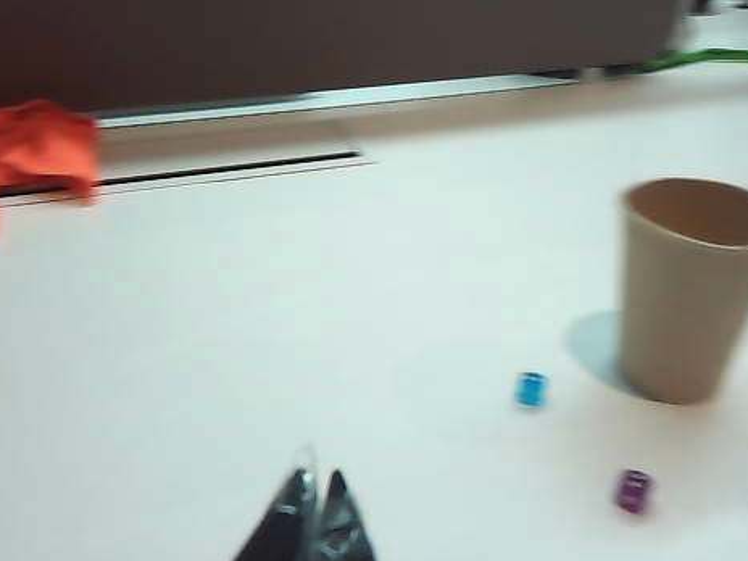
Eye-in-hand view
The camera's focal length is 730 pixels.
Relative to the camera, the purple die at (x=632, y=494) sits at a depth of 29.5 cm.
The straight-line distance between the gripper tips and the paper cup at (x=689, y=302) is 27.2 cm.
The left/right displacement of the purple die at (x=632, y=494) relative to the tool tip is 10.7 cm right.
